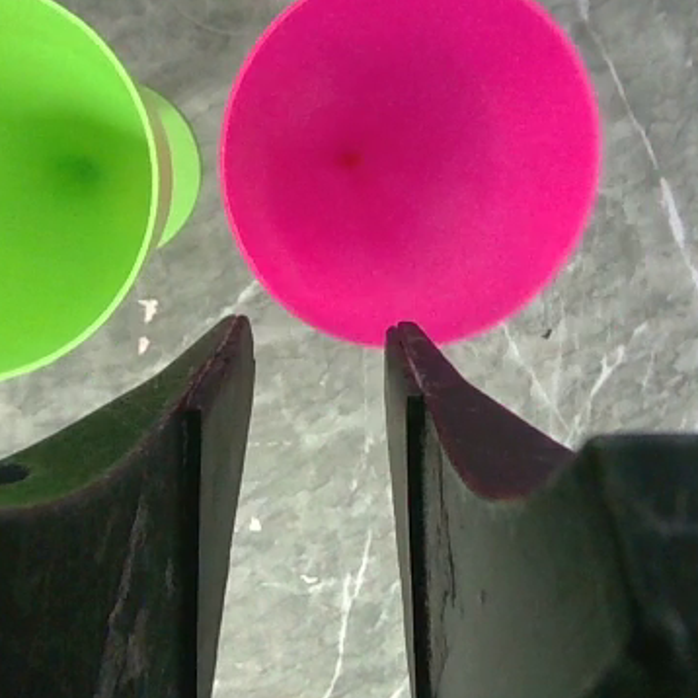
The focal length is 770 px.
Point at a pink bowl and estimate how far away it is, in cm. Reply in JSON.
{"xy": [408, 139], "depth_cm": 22.7}
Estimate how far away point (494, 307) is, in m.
0.17
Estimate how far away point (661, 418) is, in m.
0.36
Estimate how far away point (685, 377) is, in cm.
35.5
